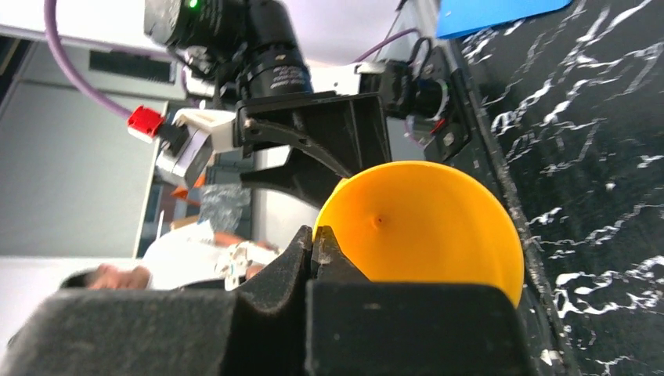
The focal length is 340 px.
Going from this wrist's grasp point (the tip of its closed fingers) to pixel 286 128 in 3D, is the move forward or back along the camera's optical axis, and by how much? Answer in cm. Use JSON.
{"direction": "forward", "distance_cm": 7.0}

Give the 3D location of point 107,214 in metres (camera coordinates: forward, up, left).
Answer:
(2.614, -0.177, 1.747)

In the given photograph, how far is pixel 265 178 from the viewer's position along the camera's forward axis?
0.317 m

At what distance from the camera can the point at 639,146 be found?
280 millimetres

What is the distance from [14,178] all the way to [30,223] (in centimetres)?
39.9

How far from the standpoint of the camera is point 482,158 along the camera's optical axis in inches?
17.66

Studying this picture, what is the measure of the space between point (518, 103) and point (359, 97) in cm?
26.5

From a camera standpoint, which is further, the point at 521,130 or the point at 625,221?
the point at 521,130

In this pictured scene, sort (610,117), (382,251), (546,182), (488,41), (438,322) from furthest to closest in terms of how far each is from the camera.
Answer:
(488,41)
(546,182)
(610,117)
(382,251)
(438,322)

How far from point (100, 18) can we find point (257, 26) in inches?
24.84

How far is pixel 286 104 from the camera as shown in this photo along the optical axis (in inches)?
8.68

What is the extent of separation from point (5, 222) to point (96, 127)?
37.65 inches

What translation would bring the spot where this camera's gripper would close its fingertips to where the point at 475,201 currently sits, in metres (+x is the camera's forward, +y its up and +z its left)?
(0.008, 0.013, -0.074)

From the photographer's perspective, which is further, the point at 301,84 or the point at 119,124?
the point at 119,124

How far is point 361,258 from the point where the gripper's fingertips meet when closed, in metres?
0.053

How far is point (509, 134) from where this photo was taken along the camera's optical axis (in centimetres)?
41.5

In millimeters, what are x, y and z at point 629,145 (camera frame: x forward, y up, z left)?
(286, 39, -253)

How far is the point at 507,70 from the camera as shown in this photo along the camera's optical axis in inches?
16.78

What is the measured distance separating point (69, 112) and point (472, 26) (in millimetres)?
3424

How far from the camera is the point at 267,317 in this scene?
44 millimetres

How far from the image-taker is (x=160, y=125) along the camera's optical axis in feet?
0.788

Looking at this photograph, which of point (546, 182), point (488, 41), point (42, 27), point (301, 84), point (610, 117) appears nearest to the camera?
point (301, 84)

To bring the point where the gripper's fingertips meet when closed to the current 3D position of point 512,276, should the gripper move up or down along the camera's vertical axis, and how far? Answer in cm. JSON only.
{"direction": "down", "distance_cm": 1.8}

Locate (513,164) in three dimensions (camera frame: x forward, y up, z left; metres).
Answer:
(0.407, 0.032, -0.218)

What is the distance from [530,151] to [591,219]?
10.2 centimetres

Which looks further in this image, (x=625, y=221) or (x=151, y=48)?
(x=151, y=48)

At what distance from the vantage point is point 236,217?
2.358m
